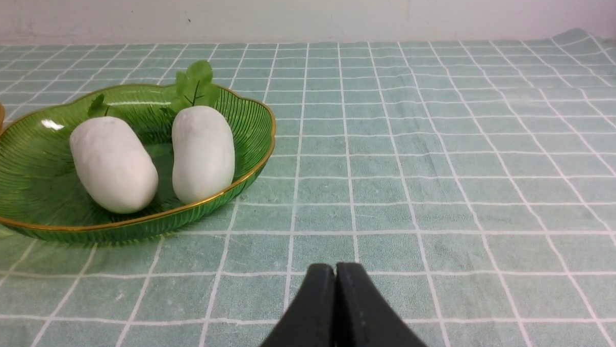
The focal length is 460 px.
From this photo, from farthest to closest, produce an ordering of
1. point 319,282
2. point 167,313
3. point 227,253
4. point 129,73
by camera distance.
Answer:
point 129,73 → point 227,253 → point 167,313 → point 319,282

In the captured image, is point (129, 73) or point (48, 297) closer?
point (48, 297)

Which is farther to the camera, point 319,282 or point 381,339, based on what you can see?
point 319,282

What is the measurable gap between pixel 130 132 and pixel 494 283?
12.09 inches

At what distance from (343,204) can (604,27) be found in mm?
609

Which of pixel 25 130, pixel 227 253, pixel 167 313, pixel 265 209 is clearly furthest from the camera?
pixel 25 130

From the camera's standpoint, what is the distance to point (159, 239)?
0.352 m

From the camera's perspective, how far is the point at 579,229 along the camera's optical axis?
348 mm

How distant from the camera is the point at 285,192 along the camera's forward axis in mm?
400

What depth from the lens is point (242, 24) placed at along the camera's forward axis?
74.2 cm

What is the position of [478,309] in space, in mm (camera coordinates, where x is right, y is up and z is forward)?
(107, -86, 289)

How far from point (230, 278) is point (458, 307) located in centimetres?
15.1

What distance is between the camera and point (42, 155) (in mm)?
432

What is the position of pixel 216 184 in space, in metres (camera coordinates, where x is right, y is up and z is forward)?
(-0.070, -0.008, 0.356)

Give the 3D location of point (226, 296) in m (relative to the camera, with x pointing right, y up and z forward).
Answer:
(-0.053, -0.080, 0.303)

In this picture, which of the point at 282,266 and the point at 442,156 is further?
the point at 442,156

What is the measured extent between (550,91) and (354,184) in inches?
12.63

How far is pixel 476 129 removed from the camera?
1.590 feet

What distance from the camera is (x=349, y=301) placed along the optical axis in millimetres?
93

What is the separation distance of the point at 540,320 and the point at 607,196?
0.164 m

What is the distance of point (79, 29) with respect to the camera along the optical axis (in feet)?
2.485

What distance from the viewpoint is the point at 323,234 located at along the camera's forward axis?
13.86 inches

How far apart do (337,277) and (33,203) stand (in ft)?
1.175
